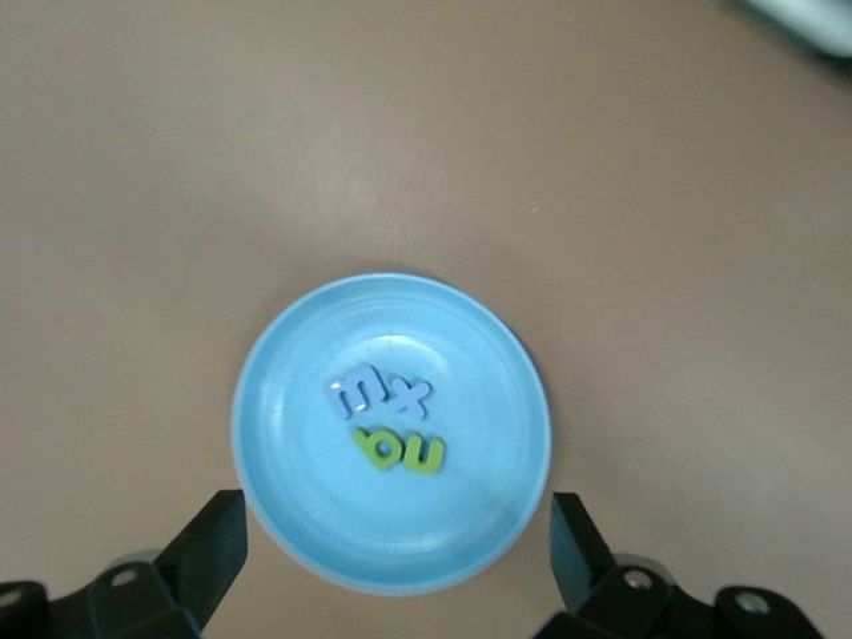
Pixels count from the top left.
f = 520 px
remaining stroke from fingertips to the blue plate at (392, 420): 0.178 m.
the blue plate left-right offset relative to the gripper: Left: 0.015 m.
